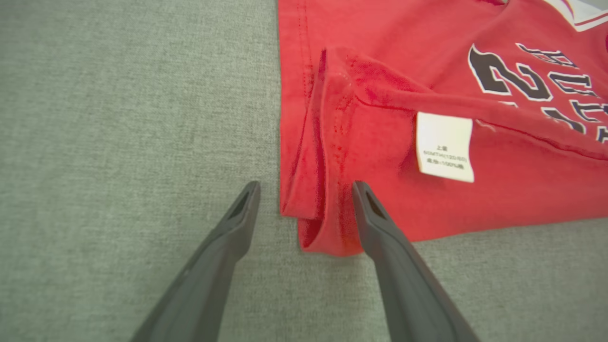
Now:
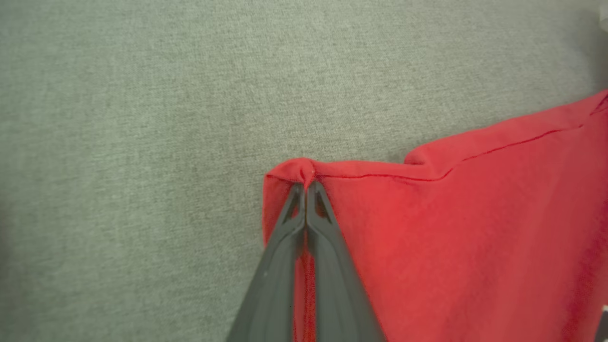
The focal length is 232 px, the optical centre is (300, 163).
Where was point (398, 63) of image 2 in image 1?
out of view
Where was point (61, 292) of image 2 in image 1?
out of view
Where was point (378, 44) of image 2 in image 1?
out of view
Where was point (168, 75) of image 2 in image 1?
out of view
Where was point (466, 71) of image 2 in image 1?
out of view
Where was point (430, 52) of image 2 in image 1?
out of view
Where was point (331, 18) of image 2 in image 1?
out of view
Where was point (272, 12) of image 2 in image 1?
out of view
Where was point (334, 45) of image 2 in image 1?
out of view
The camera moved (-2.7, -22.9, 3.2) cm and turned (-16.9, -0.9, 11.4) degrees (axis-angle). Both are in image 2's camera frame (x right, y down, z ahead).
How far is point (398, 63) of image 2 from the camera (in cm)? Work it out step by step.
Same point in image 1: out of view, so can't triangulate
Depth ≈ 12.6 cm
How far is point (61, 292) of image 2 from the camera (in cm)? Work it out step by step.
Same point in image 1: out of view, so can't triangulate
Depth ≈ 8.1 cm
